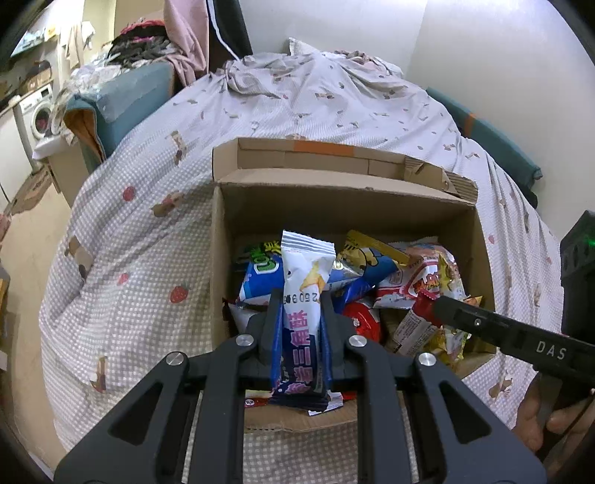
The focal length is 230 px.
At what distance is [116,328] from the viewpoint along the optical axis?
18.4 cm

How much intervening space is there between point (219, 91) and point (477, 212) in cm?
77.1

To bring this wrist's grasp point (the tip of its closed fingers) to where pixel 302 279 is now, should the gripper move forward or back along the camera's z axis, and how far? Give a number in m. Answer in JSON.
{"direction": "back", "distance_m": 0.025}

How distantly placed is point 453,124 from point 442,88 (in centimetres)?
56.5

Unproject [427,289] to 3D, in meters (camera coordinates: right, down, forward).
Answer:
(0.123, 0.049, 0.193)

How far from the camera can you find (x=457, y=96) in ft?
3.177

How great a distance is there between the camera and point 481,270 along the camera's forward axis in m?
0.199

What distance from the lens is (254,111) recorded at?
590 millimetres

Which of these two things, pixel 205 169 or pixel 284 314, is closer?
pixel 284 314

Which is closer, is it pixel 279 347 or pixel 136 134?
pixel 279 347

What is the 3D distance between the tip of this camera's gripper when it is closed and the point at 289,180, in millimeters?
94

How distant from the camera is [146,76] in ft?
1.062

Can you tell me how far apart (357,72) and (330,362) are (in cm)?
128.6

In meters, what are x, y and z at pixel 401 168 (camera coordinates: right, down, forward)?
(0.179, -0.123, 0.359)

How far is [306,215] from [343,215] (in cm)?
3.8

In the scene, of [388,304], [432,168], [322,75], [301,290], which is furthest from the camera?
[322,75]

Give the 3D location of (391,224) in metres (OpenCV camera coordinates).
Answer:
(0.108, -0.017, 0.252)

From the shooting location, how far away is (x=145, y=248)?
0.849 ft

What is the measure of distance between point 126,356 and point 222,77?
3.110ft

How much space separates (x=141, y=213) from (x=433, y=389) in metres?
0.349

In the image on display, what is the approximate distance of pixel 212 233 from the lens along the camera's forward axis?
0.146 meters

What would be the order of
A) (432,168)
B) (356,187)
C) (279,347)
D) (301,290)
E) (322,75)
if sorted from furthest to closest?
(322,75) → (432,168) → (356,187) → (301,290) → (279,347)

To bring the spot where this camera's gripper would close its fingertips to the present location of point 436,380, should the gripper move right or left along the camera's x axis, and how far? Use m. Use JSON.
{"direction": "right", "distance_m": 0.043}

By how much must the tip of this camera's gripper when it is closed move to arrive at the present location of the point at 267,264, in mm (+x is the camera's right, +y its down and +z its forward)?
(-23, -15, 42)

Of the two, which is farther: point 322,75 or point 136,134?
point 322,75

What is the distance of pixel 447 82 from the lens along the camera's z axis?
39.22 inches

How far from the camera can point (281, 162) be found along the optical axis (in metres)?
0.327
